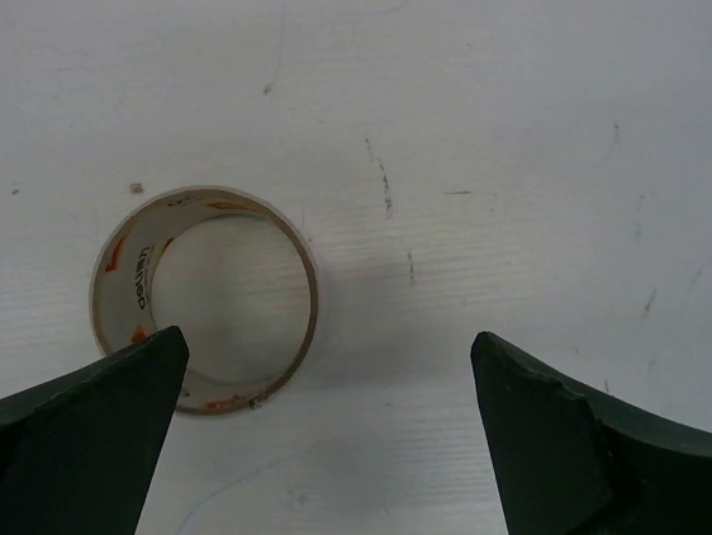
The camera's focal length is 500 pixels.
Prompt: Estimate the distance between the camera and the spot at (155, 507).
Response: 8.5 in.

Prompt: Okay, how far behind the spot at (565, 430) does the spot at (118, 321) sit?
Response: 3.9 in.

Prompt: camera to the spot at (397, 192) distance pls
Response: 8.7 in.

Prompt: From the camera, how far is the spot at (607, 361)?
Response: 8.6 in.

Prompt: Distance of the spot at (240, 511) from the lens?
Response: 8.5 in.

